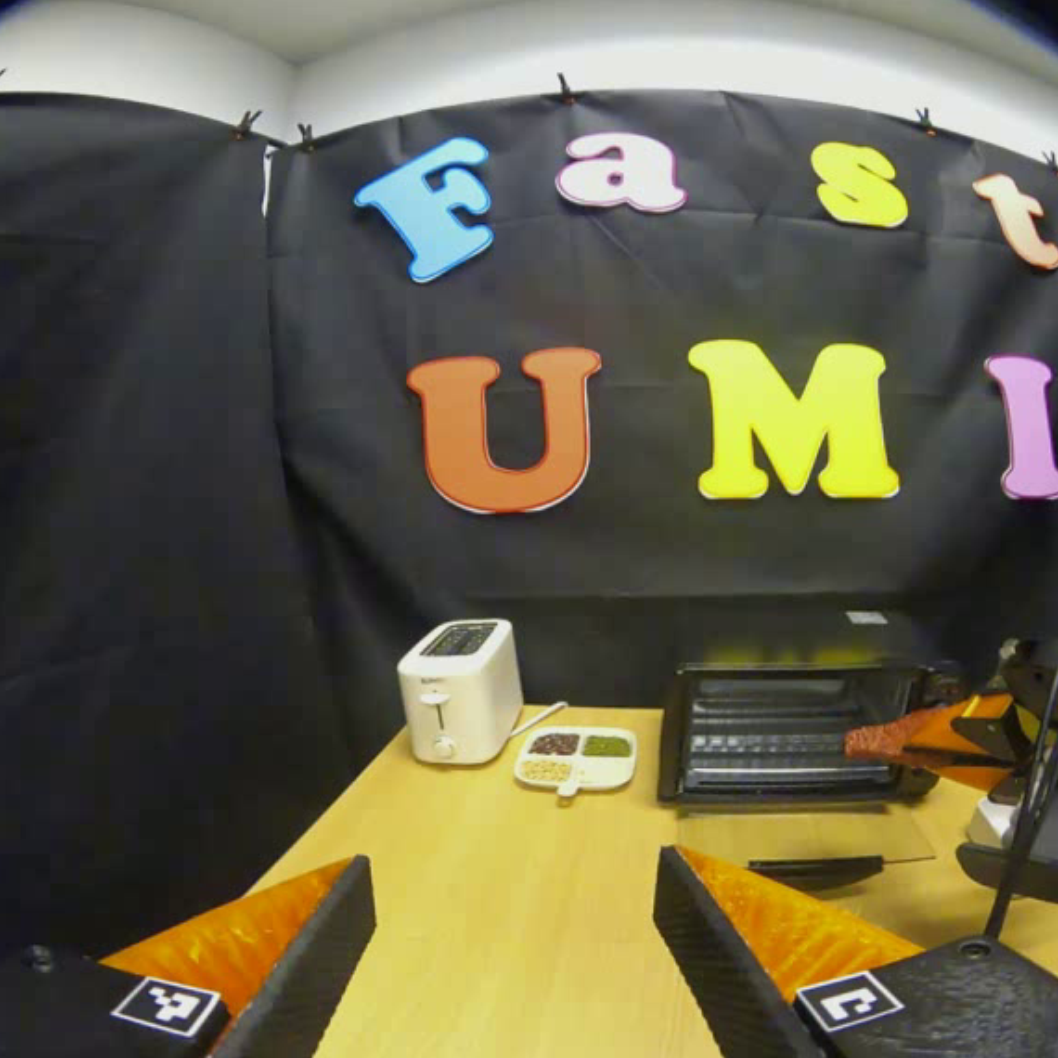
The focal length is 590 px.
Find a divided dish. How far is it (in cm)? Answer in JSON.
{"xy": [578, 756], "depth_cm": 72.3}
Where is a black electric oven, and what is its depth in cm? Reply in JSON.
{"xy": [795, 726], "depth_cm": 67.1}
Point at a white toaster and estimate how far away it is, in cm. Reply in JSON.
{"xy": [461, 689], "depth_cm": 69.7}
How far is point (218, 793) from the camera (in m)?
0.824
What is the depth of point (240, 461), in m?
0.816
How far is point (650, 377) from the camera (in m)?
0.830
